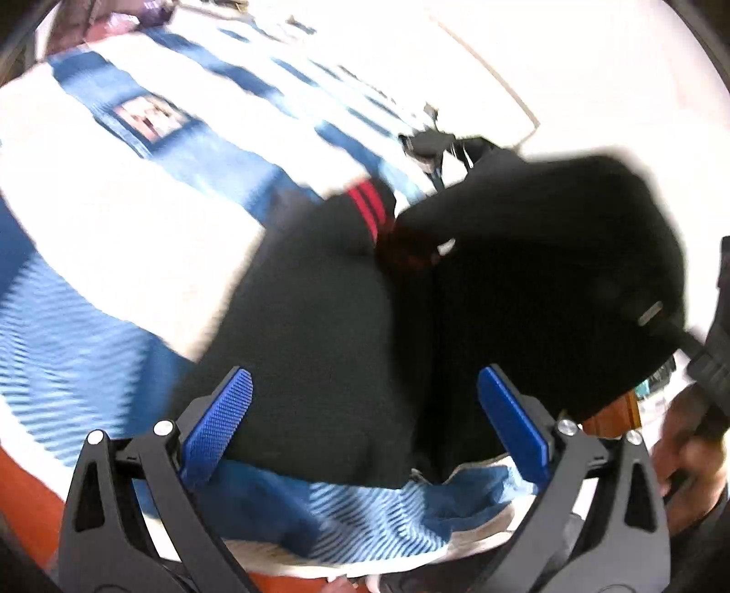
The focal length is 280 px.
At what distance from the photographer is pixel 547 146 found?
4.938 feet

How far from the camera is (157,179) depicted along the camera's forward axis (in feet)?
0.733

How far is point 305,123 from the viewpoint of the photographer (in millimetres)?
496

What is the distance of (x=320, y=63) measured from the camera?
91.2cm

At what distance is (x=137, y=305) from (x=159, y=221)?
0.296 ft

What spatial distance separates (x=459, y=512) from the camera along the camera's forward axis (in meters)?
0.236

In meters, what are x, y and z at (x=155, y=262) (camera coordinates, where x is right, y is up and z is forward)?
(-0.171, 0.027, 0.185)

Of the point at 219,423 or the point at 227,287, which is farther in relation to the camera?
the point at 227,287

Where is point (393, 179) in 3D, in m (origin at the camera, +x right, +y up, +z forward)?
(0.064, 0.261, 0.599)

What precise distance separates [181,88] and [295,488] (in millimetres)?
582

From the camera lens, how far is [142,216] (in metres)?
0.192

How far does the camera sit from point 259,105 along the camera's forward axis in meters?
0.430

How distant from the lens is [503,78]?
1224 millimetres

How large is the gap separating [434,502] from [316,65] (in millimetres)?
1336

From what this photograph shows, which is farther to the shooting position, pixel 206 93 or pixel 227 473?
pixel 206 93

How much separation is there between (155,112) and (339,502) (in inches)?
20.41

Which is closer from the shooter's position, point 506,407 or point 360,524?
point 506,407
